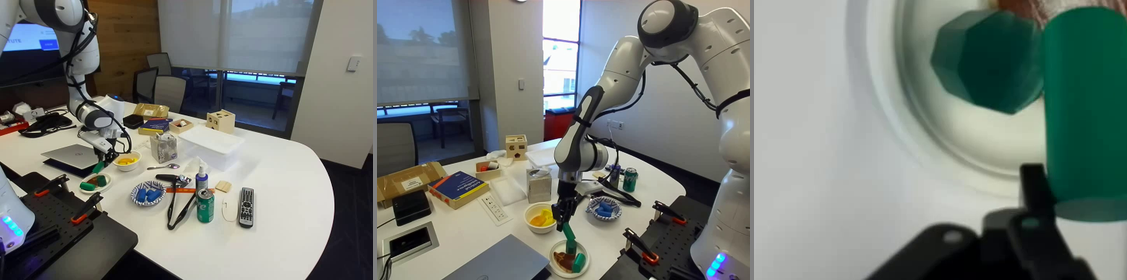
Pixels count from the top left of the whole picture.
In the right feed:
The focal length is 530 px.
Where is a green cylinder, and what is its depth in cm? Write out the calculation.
Pixel: (1096, 111)
Opposite edges: (1087, 8), (1100, 221)
Apparent size = sqrt((1100 - 1087)^2 + (221 - 8)^2) = 213 px
Physical size ≈ 6.6 cm
Distance from the camera = focal length * physical size / apparent size = 530 * 6.6 / 213 = 16.4 cm
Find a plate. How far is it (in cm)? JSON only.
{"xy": [979, 135], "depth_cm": 24.8}
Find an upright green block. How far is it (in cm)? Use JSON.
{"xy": [987, 61], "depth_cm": 19.9}
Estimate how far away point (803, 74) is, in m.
0.22
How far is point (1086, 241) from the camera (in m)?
0.29
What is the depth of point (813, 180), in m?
0.23
